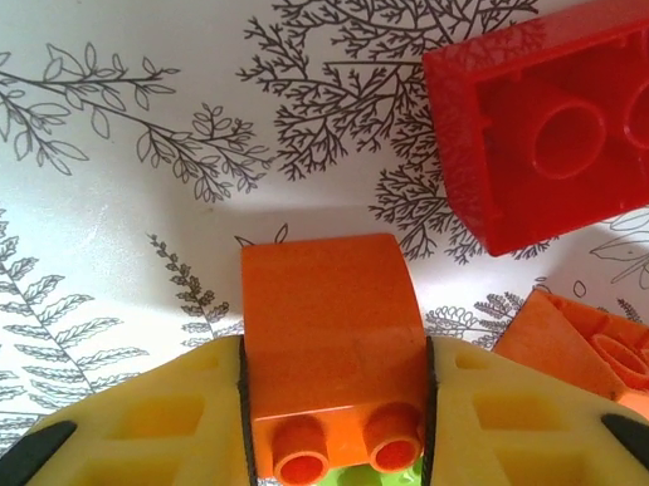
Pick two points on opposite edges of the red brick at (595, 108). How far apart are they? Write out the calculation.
Real span ≈ 3.6 cm
Edges: (564, 11), (628, 212)
Apparent span = √((628 − 564)² + (212 − 11)²) = 211 px
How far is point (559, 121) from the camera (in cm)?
7.7
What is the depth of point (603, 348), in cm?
10.4
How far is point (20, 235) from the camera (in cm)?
8.9
